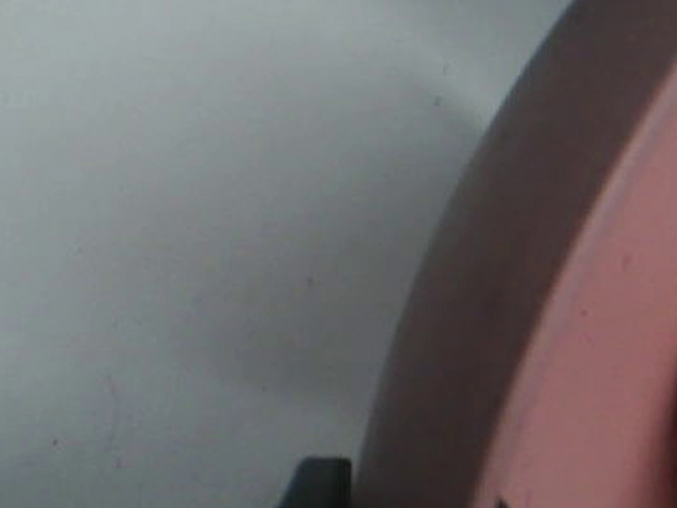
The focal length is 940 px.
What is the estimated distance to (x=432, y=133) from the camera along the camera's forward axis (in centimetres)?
30.1

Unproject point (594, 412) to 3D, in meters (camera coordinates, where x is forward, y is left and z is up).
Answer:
(0.127, -0.035, -0.022)

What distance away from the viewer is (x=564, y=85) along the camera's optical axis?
0.272 ft

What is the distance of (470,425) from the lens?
3.01 inches

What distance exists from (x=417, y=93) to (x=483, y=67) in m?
0.030

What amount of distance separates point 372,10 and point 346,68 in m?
0.019

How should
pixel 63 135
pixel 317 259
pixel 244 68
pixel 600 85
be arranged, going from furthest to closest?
pixel 317 259
pixel 244 68
pixel 63 135
pixel 600 85

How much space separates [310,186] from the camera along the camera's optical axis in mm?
275

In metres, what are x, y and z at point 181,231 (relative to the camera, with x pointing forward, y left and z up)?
(0.251, 0.041, 0.006)

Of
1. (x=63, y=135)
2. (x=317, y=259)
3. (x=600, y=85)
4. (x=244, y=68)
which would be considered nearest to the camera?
(x=600, y=85)

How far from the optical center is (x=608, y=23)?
0.272ft

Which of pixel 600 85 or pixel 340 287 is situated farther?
pixel 340 287

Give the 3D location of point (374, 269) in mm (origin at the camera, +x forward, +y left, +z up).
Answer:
(298, -11, -5)

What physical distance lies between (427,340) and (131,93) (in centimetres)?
16.9

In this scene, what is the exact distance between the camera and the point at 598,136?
0.076 m

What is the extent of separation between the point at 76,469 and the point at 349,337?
92 millimetres

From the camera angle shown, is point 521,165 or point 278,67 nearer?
point 521,165

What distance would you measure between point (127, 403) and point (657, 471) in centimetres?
15.4

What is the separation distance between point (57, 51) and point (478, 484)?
176 mm

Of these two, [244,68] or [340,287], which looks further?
[340,287]

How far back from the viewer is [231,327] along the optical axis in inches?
10.54

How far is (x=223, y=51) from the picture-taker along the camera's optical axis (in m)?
0.248

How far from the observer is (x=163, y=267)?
9.82 inches
